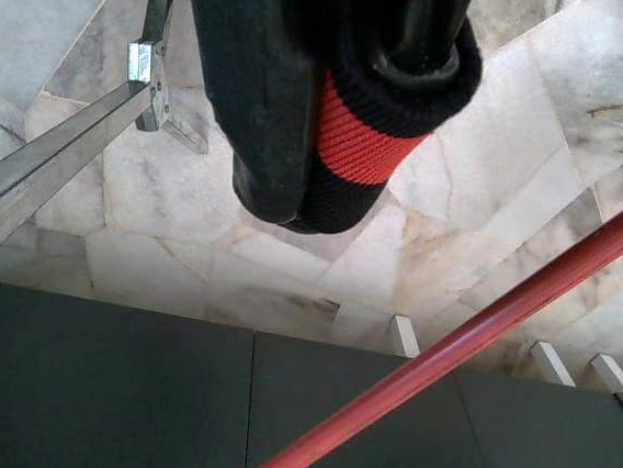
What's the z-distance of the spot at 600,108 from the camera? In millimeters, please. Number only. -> 816
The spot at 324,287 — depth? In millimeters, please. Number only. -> 915
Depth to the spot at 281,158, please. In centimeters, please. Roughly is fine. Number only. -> 7
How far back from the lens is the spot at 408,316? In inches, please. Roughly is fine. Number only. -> 39
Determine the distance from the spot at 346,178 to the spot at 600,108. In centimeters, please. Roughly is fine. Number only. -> 94
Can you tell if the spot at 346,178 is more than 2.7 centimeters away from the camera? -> Yep
